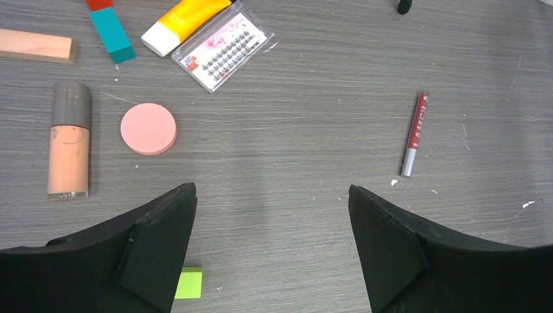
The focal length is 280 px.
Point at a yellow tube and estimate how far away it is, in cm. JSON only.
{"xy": [186, 16], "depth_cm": 32.7}
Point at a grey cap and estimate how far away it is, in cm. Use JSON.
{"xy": [71, 104], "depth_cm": 27.4}
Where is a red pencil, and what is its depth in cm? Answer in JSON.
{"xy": [415, 134], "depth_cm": 38.4}
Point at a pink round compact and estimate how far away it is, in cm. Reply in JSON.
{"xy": [149, 128], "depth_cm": 29.7}
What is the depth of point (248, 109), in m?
0.344
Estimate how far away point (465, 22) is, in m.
0.463
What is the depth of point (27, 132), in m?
0.283
